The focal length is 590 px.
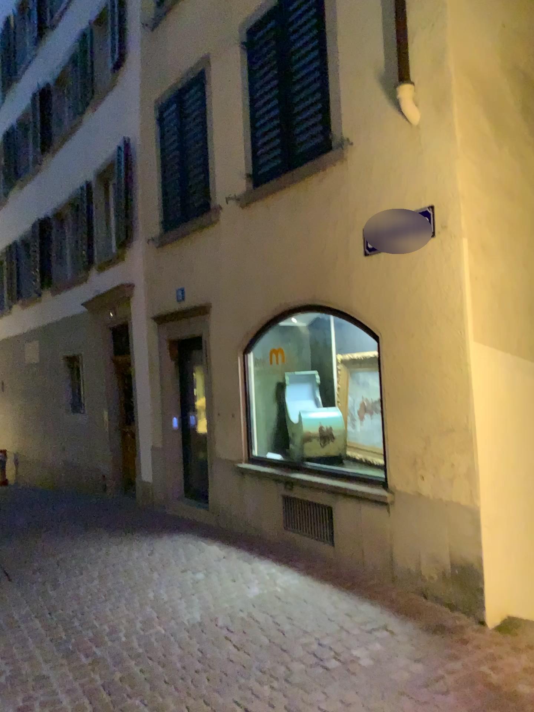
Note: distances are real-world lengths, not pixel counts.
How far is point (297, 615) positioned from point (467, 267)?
254cm

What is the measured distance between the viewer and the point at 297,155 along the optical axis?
16.4 ft

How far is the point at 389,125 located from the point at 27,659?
4200mm

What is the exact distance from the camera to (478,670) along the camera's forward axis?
9.92 ft

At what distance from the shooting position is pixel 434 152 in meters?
3.84

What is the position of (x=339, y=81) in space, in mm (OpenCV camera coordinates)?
(576, -2098, 4621)

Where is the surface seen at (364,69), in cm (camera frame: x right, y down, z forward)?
(73, -208, 439)

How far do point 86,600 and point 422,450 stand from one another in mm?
2748

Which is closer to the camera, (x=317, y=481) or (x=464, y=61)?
(x=464, y=61)

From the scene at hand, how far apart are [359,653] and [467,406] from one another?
1.58 metres

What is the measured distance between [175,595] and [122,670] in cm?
109

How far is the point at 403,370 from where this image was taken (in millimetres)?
4105

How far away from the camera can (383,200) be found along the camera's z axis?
423 centimetres

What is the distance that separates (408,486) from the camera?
406 cm

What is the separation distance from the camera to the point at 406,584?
13.3ft

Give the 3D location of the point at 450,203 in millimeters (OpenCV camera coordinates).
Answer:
(1163, -914, 3709)

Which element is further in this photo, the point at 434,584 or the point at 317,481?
the point at 317,481

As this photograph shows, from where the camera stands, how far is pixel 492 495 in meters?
3.65

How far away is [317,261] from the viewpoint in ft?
15.9

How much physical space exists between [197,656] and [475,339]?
2.56 m
